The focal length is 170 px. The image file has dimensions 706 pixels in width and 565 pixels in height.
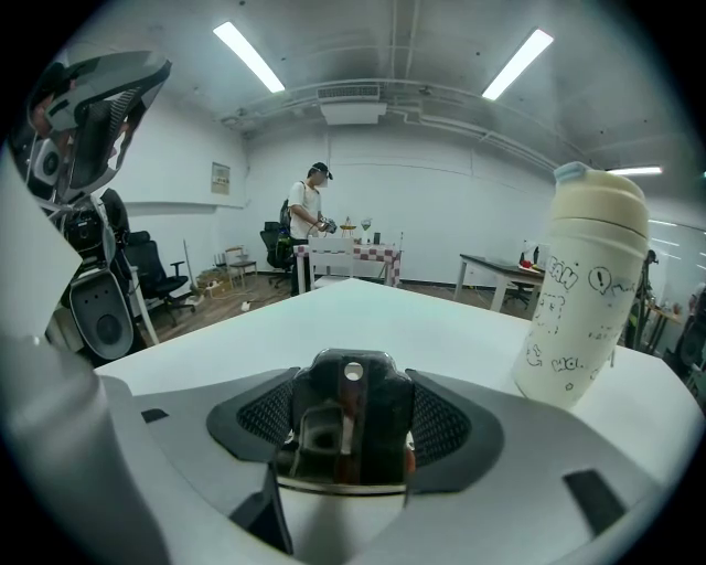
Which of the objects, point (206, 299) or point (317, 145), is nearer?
point (206, 299)

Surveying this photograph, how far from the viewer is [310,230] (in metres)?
1.784

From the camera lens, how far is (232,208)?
2.524 meters

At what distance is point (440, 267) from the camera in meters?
2.850

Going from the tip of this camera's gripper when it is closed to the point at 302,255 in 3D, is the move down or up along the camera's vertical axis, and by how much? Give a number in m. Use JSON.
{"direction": "up", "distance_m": 0.360}

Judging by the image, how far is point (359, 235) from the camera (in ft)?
9.231

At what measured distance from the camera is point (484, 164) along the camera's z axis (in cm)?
213.9

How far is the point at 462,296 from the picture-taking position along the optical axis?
2491 mm

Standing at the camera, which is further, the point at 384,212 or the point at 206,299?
the point at 384,212

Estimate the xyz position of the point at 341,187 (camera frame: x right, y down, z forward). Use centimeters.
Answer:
(-23.1, -171.6, 259.7)

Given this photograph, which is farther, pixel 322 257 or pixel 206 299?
pixel 206 299

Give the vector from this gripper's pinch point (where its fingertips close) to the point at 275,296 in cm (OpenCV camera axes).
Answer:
(-114.3, 8.8, 215.1)

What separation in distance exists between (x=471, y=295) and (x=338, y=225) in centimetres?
266.2

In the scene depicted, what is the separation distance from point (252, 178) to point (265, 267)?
6.094 feet

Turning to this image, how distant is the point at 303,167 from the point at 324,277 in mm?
2291

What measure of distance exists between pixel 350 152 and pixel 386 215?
1.283 m

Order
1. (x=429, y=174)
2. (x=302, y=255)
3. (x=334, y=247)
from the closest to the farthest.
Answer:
(x=334, y=247), (x=302, y=255), (x=429, y=174)

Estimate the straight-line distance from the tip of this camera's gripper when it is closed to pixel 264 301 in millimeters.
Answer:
2308

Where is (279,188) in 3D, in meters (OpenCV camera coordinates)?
(-1.409, -1.847, 2.683)

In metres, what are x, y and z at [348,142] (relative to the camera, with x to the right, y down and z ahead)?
(-0.117, -2.480, 2.328)

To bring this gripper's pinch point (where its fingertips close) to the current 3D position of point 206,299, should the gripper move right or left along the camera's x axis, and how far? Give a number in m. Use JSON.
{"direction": "left", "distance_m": 2.183}

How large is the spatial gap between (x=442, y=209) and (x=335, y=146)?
2.162 meters

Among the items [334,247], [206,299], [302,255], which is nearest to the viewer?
[334,247]

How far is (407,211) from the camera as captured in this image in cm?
261.6

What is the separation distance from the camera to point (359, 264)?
297.9cm

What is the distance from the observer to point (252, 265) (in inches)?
99.53

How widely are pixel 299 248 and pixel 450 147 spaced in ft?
10.131
